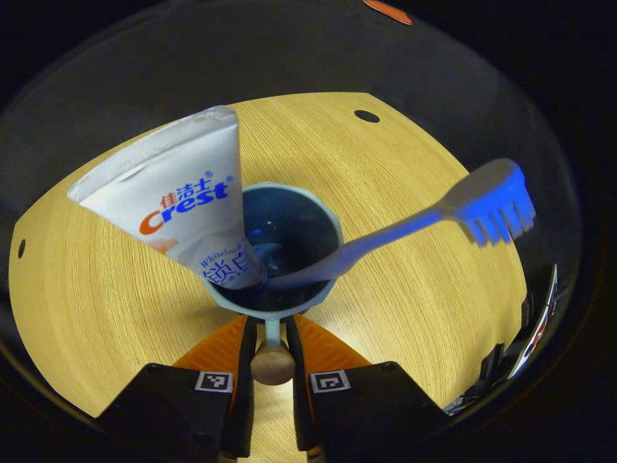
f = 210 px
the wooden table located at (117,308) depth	0.16 m.
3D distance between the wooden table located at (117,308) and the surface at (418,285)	0.42 m.
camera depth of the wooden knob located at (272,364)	0.08 m.
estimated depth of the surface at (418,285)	0.24 m.
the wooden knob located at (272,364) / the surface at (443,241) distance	0.32 m.
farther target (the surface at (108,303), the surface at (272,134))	The surface at (272,134).
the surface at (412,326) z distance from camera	0.22 m.
